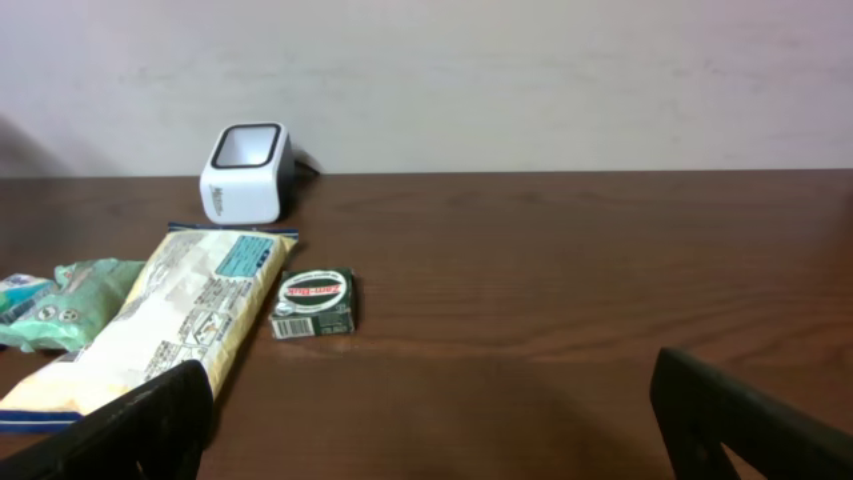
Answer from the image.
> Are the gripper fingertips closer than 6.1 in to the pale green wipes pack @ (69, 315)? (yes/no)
No.
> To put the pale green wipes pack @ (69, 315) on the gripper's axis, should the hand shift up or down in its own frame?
Down.
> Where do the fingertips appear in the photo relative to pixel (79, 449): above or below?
Above.
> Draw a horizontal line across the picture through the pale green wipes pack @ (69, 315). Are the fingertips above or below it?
Below.
